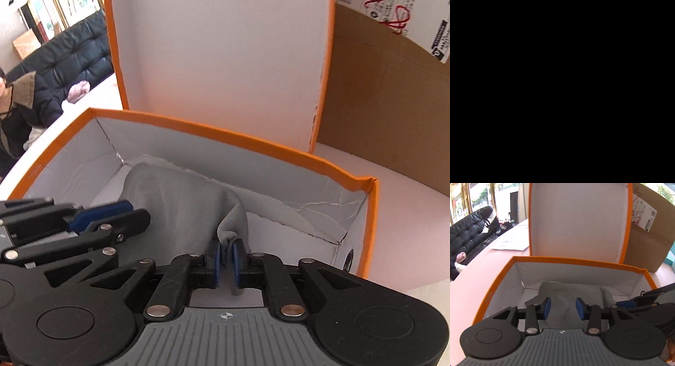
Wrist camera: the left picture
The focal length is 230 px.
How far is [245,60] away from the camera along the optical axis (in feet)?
0.508

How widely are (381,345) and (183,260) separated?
0.078m

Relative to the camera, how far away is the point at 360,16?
0.381 feet

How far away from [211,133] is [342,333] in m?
0.134

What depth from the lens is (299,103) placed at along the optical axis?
0.154m

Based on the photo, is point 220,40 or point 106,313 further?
point 220,40

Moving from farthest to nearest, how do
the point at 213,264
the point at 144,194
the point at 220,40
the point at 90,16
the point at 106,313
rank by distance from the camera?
the point at 90,16 → the point at 144,194 → the point at 220,40 → the point at 213,264 → the point at 106,313

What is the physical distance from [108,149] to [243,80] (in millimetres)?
185

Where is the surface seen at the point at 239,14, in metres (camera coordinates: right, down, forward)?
(0.010, -0.123, 0.133)

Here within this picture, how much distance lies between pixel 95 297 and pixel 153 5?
221 mm

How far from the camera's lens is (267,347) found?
4.2 cm

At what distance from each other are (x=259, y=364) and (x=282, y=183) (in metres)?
0.134

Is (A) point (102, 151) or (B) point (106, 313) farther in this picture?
(A) point (102, 151)

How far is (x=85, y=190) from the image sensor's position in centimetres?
24.2

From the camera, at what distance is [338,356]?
0.035m

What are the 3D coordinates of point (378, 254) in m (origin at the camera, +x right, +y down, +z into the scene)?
(0.139, 0.064, 0.165)

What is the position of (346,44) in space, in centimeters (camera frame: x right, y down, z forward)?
(9.9, -11.5, 14.2)

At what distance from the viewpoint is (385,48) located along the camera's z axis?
122 mm

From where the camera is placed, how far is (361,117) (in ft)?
0.614

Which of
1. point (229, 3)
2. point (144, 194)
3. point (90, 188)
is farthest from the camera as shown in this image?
point (90, 188)

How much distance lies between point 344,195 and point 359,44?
124 mm

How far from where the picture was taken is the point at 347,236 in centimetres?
15.4

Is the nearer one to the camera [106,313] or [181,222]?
[106,313]
